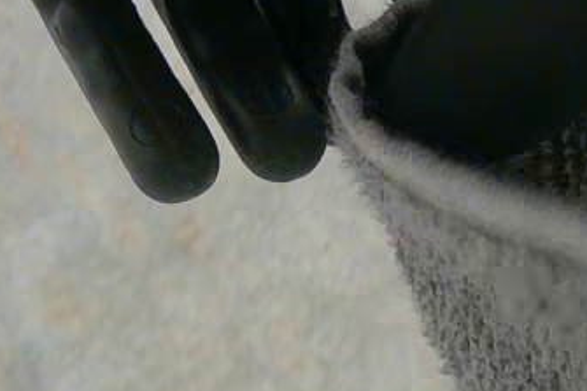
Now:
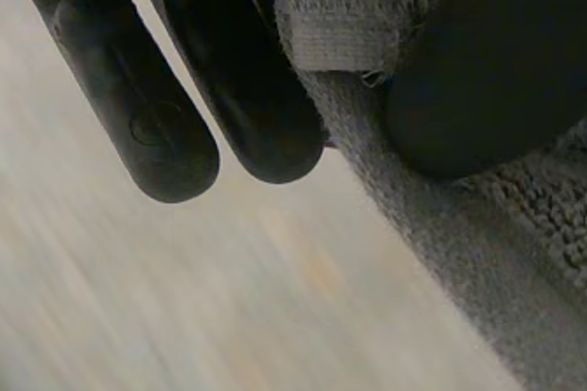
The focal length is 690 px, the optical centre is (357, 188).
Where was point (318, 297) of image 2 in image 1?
[123, 254]
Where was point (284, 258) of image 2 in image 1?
[99, 223]
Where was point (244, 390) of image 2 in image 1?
[58, 322]
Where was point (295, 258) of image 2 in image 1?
[107, 223]
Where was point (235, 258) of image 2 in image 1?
[59, 220]
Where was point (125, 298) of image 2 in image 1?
out of view
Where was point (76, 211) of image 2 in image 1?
out of view
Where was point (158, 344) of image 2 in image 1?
out of view
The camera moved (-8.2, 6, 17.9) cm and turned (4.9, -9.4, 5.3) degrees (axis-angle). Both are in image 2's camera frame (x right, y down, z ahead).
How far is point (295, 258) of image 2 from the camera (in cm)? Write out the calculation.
In image 1: (107, 223)
Lens distortion: small
Without the rotation = (107, 223) rotated by (-4.9, 9.4, -5.3) degrees = (234, 297)
Parallax in x = 234 − 295 = -61 px
Pixels from centre = 234 − 357 = -123 px
Depth = (focal length × move right − pixels from centre × move ahead) ÷ parallax = (690 × (-8.2) − (-123) × 17.9) ÷ (-61) = (-5658 − (-2201.7)) ÷ (-61) = -3456.3 ÷ (-61) = 56.7 cm
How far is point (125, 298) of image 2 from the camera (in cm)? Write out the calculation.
In image 1: out of view, so can't triangulate
Depth by eye ≈ 55.7 cm
